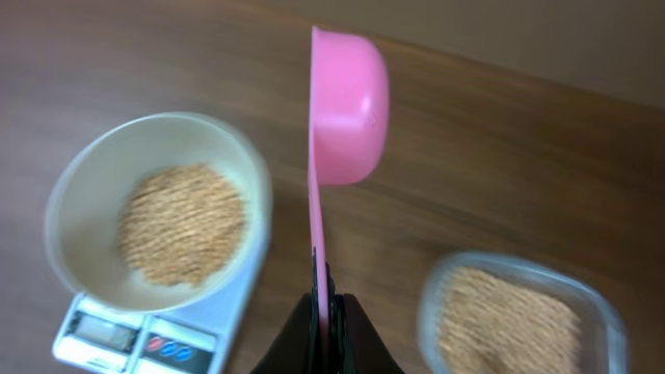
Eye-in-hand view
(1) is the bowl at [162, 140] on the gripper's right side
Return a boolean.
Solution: False
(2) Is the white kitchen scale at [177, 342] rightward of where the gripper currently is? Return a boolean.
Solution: False
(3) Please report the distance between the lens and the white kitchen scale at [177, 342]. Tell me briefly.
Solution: Estimated at 12.2 inches.
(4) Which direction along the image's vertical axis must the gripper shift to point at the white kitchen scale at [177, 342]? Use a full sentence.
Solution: Shift down, then it points at the white kitchen scale at [177, 342].
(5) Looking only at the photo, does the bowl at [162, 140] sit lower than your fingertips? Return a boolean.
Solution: False.
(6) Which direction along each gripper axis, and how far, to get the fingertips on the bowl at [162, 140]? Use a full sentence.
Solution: Move 6.3 inches to the left, 0.8 inches down and 9.3 inches forward.
